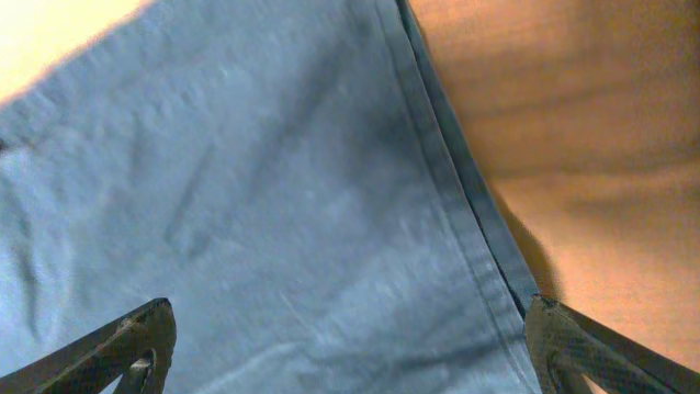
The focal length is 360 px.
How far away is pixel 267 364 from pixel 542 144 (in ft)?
0.596

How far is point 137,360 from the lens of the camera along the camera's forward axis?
8.1cm

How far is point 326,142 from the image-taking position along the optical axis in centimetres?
19.0

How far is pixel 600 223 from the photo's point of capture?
151mm

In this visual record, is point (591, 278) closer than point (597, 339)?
No

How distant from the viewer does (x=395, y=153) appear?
0.179m

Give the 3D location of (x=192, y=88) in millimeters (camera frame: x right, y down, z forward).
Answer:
(-97, -67, 217)

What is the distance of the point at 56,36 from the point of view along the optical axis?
0.254m

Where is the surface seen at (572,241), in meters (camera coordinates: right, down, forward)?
(0.097, 0.020, 0.154)

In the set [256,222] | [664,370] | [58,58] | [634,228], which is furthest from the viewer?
[58,58]

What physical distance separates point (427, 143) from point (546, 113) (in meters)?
0.054

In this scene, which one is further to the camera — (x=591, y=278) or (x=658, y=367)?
(x=591, y=278)

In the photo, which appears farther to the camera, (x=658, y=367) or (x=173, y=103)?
(x=173, y=103)

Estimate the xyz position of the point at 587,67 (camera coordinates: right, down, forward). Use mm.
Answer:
(103, -56, 154)

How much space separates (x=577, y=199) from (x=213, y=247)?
0.191 m

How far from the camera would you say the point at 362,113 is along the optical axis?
0.605ft

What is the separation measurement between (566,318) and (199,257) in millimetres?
194

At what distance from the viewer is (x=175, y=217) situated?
219mm

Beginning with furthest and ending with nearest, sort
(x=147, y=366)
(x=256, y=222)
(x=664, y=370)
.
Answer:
(x=256, y=222) > (x=147, y=366) > (x=664, y=370)

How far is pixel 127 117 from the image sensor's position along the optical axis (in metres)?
0.233

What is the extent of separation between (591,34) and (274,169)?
0.164 meters

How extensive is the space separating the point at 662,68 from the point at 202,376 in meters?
0.278

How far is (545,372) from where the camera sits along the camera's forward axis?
0.278 feet
